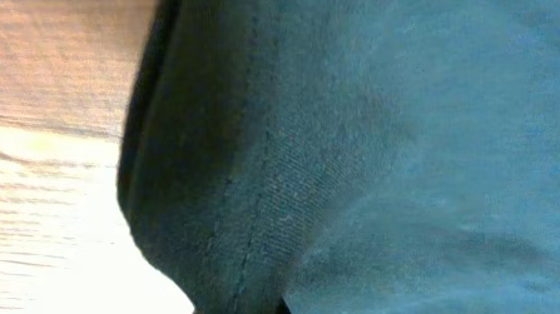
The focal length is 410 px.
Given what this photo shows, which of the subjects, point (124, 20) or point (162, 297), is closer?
point (124, 20)

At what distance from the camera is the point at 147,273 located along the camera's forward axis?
0.156 meters

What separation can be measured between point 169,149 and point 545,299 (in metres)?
0.184

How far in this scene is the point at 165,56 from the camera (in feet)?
0.409

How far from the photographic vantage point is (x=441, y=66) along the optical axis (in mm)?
146

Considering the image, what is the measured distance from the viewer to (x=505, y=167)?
164 mm

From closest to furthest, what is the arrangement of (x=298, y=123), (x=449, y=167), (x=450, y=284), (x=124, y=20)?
1. (x=124, y=20)
2. (x=298, y=123)
3. (x=449, y=167)
4. (x=450, y=284)

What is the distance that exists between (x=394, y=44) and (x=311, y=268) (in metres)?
0.090

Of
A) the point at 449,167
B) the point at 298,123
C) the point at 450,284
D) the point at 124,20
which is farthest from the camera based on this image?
the point at 450,284

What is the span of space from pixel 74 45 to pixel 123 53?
0.014m

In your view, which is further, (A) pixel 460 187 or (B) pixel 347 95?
(A) pixel 460 187

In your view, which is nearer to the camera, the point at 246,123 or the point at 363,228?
the point at 246,123

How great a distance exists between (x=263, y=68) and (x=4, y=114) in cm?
8.4

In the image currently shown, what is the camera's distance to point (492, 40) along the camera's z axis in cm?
14.5

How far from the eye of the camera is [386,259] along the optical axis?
17.1cm

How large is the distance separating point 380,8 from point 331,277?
0.105m

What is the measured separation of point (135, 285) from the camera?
157 millimetres

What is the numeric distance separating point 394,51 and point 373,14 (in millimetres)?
15

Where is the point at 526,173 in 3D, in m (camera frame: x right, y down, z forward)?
(0.096, 0.006, 0.167)

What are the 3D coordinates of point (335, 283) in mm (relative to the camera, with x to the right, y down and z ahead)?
(23, 53, 171)

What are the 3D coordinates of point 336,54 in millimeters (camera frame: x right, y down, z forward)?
(18, -33, 135)

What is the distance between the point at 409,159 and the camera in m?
0.156

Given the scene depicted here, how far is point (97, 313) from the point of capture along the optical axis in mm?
160
